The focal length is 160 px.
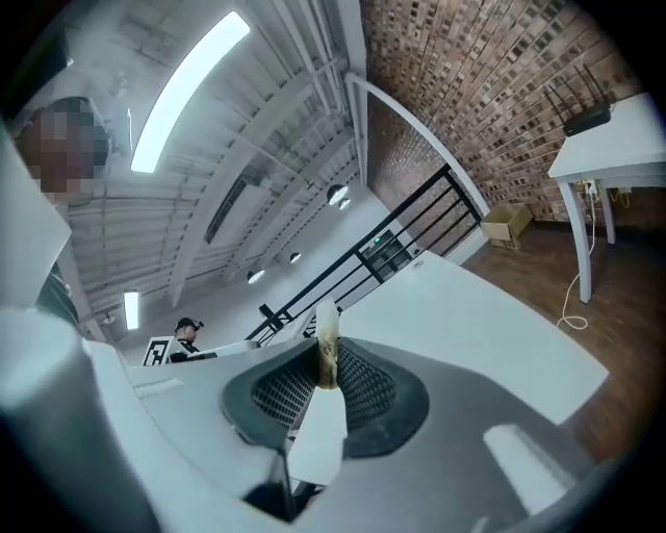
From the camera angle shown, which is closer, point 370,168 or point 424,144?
point 424,144

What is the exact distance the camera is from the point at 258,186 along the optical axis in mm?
2001

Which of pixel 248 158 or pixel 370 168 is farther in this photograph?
pixel 370 168

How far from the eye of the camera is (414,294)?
0.49 metres

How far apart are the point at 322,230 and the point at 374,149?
9.220 ft

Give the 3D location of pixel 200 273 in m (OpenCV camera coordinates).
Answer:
(-2.870, 0.270, 2.858)

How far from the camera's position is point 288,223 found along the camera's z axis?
4371mm

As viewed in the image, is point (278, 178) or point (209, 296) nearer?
point (278, 178)

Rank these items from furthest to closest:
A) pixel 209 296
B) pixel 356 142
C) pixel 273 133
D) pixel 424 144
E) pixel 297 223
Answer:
pixel 297 223, pixel 209 296, pixel 356 142, pixel 273 133, pixel 424 144

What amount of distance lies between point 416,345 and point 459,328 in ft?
0.34

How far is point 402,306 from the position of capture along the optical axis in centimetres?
48.7

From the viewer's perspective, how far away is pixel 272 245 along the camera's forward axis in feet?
14.85

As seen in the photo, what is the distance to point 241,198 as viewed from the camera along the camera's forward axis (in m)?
1.93

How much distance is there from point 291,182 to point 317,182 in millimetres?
1128

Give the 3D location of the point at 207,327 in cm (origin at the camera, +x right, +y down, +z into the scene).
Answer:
(-267.0, 143.9, 273.0)

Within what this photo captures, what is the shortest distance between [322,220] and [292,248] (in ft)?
4.27

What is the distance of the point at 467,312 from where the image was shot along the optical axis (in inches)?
10.35

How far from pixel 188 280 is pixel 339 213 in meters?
4.36

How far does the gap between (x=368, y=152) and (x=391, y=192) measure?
1192mm

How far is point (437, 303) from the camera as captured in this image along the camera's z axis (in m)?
0.36

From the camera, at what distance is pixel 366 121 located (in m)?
1.90

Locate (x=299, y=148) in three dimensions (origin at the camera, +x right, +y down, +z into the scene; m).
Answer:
(-0.530, -1.879, 2.261)

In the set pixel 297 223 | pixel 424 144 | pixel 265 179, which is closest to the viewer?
pixel 424 144
